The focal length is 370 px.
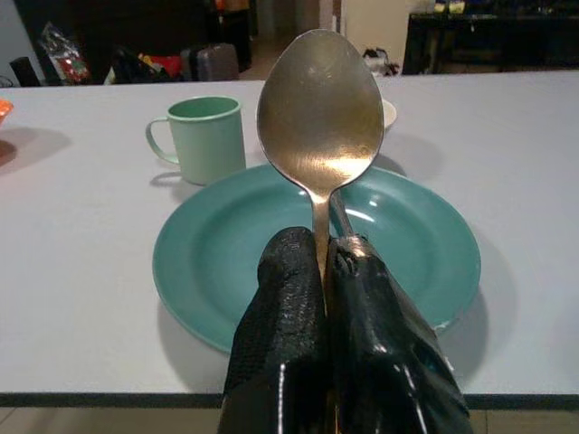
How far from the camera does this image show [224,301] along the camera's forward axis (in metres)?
0.25

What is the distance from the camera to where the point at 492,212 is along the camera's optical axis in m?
0.34

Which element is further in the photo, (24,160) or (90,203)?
(24,160)

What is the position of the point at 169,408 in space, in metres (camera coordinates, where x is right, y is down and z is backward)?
(-0.069, 0.107, -0.208)

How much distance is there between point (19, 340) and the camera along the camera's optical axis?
0.25m

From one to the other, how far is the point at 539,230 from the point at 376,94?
0.27 metres

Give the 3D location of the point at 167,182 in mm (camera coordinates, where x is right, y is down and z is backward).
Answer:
(-138, -40, -408)

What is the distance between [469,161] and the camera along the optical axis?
0.43 meters

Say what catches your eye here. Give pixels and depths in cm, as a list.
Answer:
- spoon [320, 113]: 12.4 cm

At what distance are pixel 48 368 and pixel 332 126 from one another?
0.756 ft

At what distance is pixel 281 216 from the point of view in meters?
0.33

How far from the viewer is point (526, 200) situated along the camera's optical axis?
1.164ft

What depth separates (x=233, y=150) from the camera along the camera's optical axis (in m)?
0.38

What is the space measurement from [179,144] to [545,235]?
0.34 metres

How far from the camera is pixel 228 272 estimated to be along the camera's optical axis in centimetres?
27.5

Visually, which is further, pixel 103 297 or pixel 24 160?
pixel 24 160

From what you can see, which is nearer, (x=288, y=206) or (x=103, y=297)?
(x=103, y=297)

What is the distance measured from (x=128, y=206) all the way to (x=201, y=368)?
216 mm
